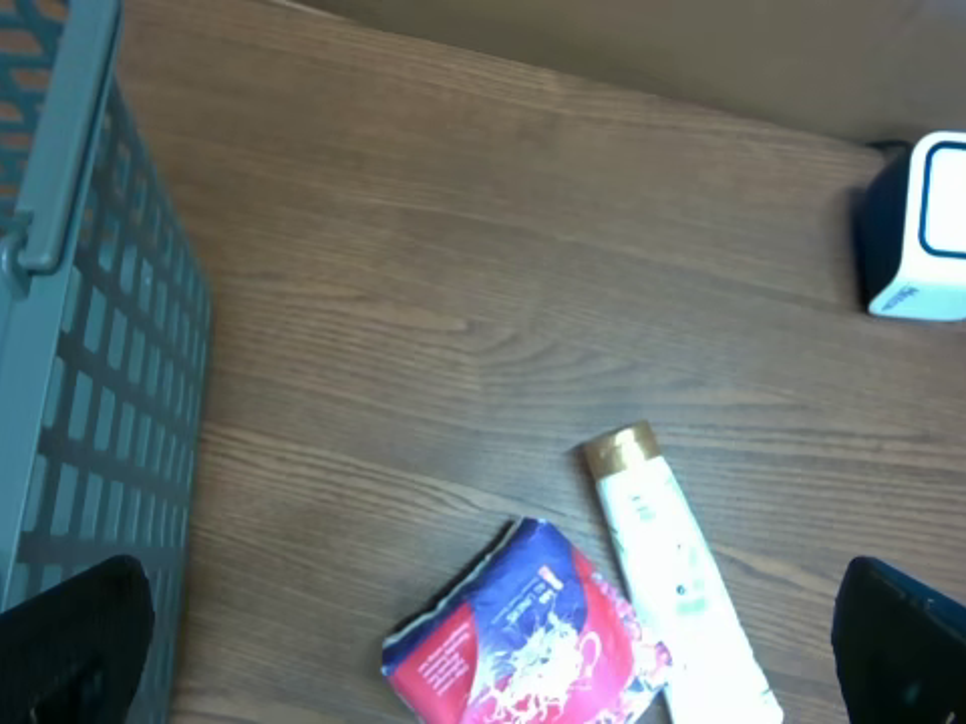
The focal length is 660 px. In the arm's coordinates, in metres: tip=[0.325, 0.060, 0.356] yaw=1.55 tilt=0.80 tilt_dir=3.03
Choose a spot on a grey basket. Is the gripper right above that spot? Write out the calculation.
Grey basket: at (25, 300)
Going straight down, the gripper lands at: (432, 592)
Error right in the picture ≈ -0.139 m
Error up in the picture ≈ 0.087 m
Picture right, in the arm's axes = (cos(yaw), sin(yaw)) = (cos(1.55), sin(1.55)) = (0.021, 1.000)
Picture up, in the arm's axes = (-sin(yaw), cos(yaw)) = (-1.000, 0.021)
Move = error right · picture right + error up · picture up = -0.139 · (0.021, 1.000) + 0.087 · (-1.000, 0.021) = (-0.090, -0.137) m
Target = tip + move = (0.325, 0.060) + (-0.090, -0.137) = (0.235, -0.077) m
Distance to move = √((-0.090)² + (-0.137)²) = 0.164 m
Lined up (within 0.02 m)? 0.164 ≥ 0.02, so no
